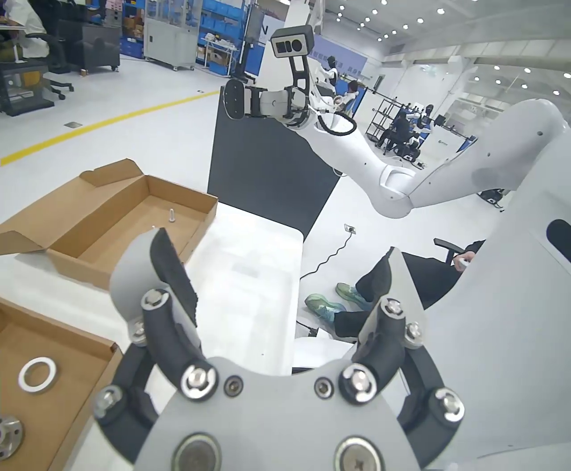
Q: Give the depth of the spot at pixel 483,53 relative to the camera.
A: 4.8m
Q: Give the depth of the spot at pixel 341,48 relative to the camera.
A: 5.6m
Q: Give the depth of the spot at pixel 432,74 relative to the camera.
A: 5.4m
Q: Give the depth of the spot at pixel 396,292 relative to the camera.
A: 0.1m
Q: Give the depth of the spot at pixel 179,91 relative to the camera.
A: 3.8m
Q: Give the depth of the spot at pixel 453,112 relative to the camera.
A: 5.7m
